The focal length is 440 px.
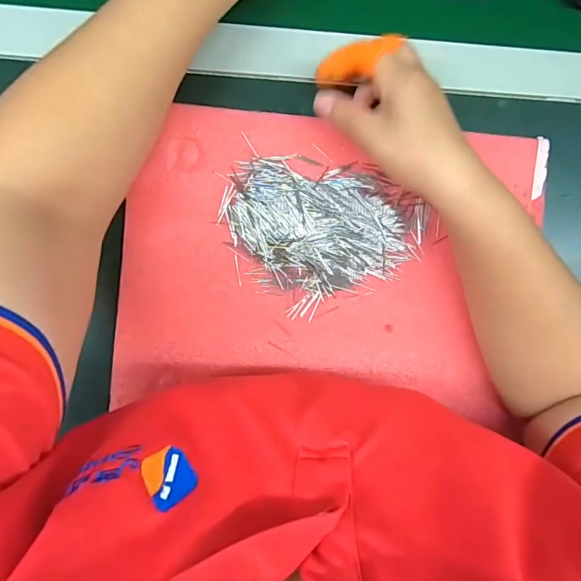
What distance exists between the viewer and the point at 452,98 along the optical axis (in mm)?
369

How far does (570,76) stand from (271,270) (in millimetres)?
304

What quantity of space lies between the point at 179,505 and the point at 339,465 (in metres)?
0.084

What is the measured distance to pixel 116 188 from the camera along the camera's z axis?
11.75 inches

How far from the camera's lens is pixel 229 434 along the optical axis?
243 millimetres

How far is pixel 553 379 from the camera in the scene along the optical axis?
0.296 meters

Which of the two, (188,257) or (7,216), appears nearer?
(7,216)

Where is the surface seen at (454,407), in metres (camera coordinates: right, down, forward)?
(0.142, 0.100, 0.370)

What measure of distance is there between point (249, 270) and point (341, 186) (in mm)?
102

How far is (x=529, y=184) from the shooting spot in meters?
0.353

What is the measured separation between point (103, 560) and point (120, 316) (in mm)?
225

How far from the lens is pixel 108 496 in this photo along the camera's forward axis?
0.633 ft

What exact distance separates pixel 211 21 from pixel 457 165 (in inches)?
7.88

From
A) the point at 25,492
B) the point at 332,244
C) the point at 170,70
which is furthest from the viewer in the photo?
the point at 332,244

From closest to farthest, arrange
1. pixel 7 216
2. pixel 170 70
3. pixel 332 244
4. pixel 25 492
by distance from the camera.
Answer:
1. pixel 25 492
2. pixel 7 216
3. pixel 170 70
4. pixel 332 244

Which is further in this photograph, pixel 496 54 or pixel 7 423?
pixel 496 54

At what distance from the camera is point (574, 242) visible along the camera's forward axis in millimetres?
367

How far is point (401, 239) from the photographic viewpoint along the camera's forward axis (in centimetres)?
36.0

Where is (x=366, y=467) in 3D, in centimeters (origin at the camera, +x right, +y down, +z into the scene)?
(4.3, 9.5, 24.1)

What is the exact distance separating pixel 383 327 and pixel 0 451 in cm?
26.2

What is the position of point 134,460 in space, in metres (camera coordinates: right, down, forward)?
(-0.068, 0.075, 0.210)

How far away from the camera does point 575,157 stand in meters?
0.359

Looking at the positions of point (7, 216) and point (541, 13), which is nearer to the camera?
point (7, 216)
